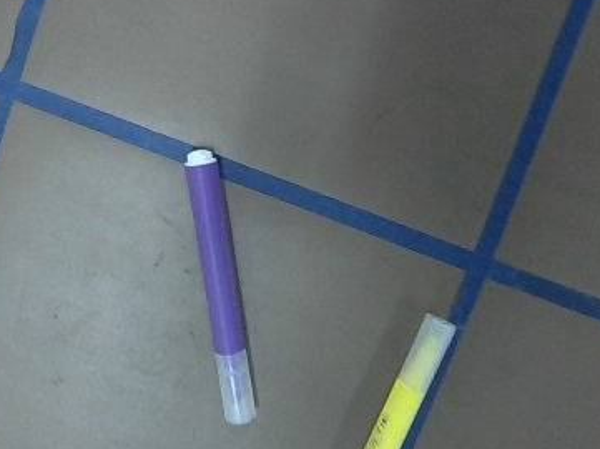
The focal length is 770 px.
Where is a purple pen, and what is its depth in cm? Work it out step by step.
Location: (203, 172)
Edges: (200, 149), (242, 422)
Size in pixels = √((242 − 200)² + (422 − 149)²) = 276 px
Real size ≈ 13.6 cm
Distance = focal length × real size / size in pixels = 770 × 13.6 / 276 = 37.9 cm
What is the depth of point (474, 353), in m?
0.38
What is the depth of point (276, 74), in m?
0.36
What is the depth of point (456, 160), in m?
0.37
